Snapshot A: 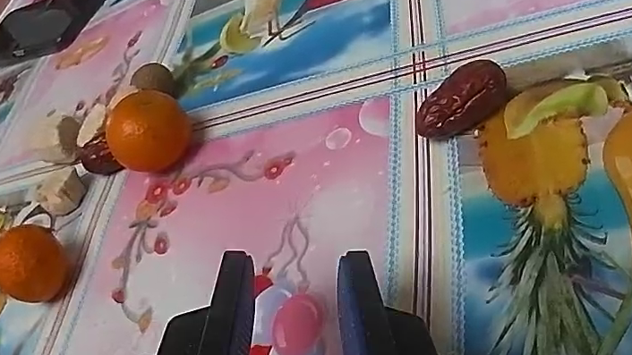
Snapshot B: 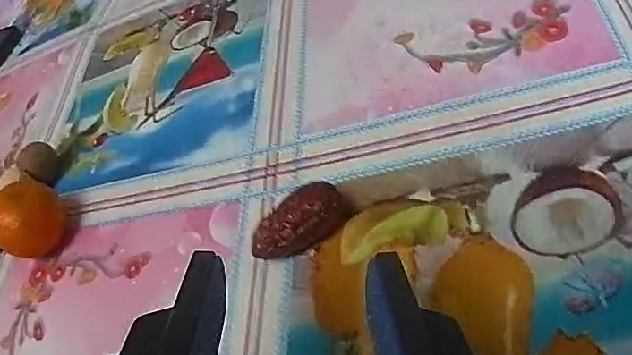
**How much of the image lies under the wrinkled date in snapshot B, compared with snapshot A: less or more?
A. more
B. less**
B

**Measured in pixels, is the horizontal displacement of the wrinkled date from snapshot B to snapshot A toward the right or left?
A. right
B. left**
A

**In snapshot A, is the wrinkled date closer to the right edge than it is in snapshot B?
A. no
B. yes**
B

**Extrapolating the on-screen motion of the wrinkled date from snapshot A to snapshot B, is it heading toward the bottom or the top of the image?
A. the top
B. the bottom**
B

